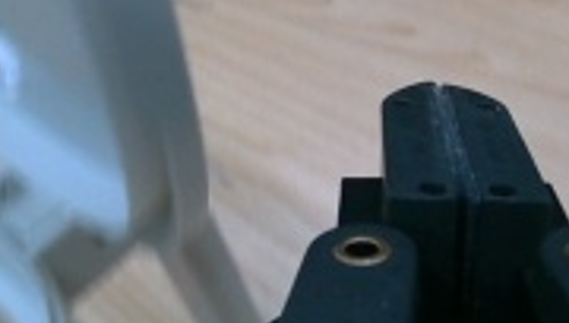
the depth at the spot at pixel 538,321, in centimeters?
7 cm
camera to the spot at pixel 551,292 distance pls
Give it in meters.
0.07 m
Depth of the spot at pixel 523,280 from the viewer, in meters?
0.08 m
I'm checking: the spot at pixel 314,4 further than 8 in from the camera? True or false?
True
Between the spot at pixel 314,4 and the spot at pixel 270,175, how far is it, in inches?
5 in
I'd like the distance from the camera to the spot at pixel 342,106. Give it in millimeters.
299 mm
